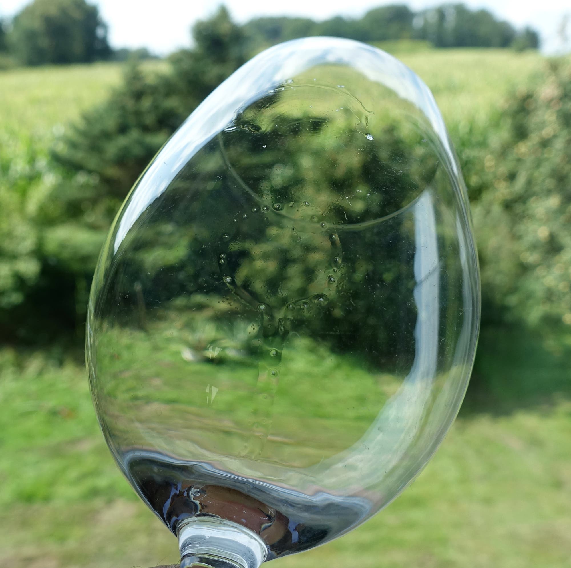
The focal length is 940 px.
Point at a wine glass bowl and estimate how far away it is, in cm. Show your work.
Location: (286, 305)
Opposite edges: (218, 565), (354, 42)
Size in pixels = √((354 - 218)² + (565 - 42)²) = 540 px
Physical size ≈ 12.0 cm
Distance = focal length × physical size / size in pixels = 940 × 12.0 / 540 = 20.9 cm
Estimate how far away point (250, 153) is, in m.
0.208
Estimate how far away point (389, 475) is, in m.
0.208
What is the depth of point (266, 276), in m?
0.207
